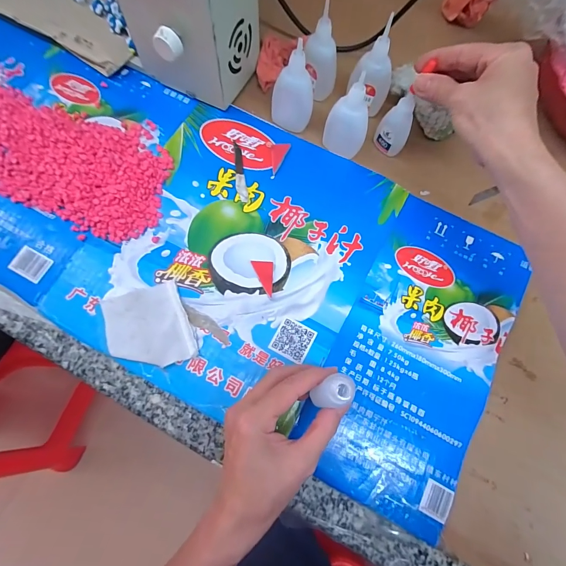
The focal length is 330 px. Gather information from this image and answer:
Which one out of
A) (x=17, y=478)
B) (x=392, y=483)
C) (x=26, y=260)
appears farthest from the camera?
(x=17, y=478)

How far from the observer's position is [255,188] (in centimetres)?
35.4

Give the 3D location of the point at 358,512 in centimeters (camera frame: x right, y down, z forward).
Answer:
(6.4, 19.7, 28.1)

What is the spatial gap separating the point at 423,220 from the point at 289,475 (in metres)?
0.274

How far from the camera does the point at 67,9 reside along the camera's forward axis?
38.6 cm

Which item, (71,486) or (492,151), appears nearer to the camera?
(492,151)

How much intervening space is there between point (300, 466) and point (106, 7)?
0.519 metres

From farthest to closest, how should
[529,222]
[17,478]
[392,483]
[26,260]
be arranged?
1. [17,478]
2. [26,260]
3. [392,483]
4. [529,222]

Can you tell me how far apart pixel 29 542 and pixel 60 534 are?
0.070 m

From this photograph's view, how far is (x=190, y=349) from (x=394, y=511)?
0.221 meters

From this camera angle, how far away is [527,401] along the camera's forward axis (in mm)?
301

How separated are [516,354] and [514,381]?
2.6cm

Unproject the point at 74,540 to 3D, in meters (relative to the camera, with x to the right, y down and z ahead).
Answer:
(-0.598, 0.739, 0.944)

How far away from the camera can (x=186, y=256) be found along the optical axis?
329mm

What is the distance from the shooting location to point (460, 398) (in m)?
0.301

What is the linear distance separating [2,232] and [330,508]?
40.6cm

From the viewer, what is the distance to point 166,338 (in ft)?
0.979

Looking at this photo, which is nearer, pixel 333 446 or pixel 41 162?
pixel 333 446

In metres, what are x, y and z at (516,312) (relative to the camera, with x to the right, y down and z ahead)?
(0.230, 0.029, 0.324)

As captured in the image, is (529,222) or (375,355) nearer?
(529,222)

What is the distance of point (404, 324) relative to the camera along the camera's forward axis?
12.57 inches

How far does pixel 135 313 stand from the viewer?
1.009 feet

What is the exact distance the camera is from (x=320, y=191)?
35.6 cm
